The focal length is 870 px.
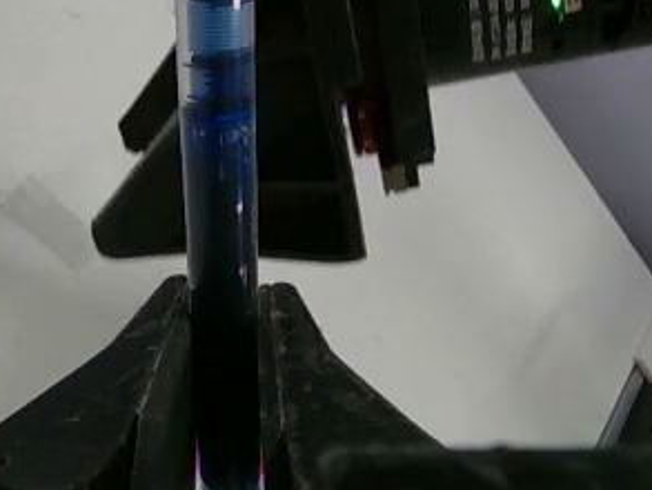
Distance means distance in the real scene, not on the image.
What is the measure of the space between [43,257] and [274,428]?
25.7 cm

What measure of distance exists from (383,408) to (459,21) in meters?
0.155

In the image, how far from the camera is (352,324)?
434 mm

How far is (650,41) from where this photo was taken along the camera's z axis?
0.787ft

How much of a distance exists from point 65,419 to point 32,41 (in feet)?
1.035

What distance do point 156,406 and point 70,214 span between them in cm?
26.2

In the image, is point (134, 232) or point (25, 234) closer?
point (134, 232)

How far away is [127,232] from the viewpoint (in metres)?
0.244

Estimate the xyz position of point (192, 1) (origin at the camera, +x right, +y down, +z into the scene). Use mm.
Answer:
(-16, -29, 103)

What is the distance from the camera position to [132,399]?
9.2 cm

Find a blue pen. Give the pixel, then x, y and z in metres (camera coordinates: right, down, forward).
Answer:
(216, 81), at (-0.014, -0.020, 0.107)

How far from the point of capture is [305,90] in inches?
8.47

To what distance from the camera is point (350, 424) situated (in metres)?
0.086

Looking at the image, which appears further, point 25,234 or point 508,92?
point 508,92

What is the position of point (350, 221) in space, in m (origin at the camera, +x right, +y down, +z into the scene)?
(0.006, -0.006, 0.233)

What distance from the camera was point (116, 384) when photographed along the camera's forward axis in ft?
0.316

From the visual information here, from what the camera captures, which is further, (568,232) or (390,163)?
(568,232)

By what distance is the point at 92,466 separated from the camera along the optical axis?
0.071m
